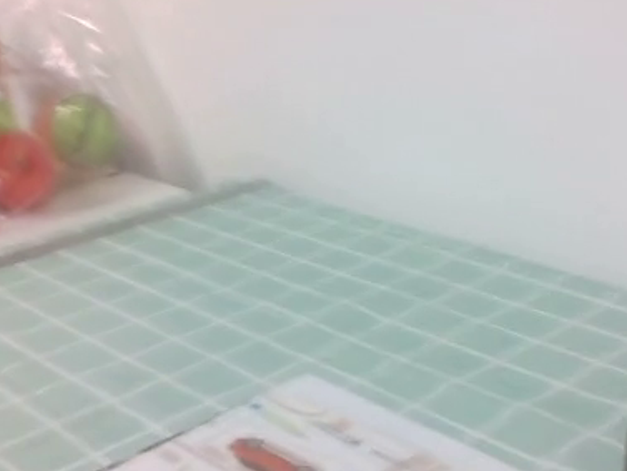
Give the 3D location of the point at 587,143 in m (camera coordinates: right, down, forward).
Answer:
(0.198, -0.066, 0.730)

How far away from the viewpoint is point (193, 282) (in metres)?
0.817

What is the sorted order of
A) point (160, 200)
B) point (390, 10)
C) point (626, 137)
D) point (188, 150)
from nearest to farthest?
point (626, 137) < point (390, 10) < point (160, 200) < point (188, 150)

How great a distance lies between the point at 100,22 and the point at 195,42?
18.3cm

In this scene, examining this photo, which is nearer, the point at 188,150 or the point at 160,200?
the point at 160,200

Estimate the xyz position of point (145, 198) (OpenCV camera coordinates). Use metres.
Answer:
(-0.177, -0.038, 1.069)

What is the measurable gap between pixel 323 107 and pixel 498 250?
9.08 inches

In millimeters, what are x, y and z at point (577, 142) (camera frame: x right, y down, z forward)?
(192, -68, 737)

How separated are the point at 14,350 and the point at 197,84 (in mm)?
462

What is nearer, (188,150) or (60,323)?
(60,323)

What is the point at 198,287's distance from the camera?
2.651ft

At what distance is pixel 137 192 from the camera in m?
1.100

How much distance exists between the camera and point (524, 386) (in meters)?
0.605

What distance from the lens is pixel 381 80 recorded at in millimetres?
878

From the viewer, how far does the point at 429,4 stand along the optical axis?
0.814 metres

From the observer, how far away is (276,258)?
2.803ft

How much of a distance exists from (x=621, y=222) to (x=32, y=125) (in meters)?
0.674

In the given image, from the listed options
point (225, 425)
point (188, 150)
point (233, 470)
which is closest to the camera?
point (233, 470)

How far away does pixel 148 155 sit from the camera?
1.194 meters

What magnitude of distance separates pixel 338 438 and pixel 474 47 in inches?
14.82

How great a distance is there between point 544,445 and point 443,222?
351mm

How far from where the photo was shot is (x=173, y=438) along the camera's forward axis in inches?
21.63

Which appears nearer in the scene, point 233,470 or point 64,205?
point 233,470
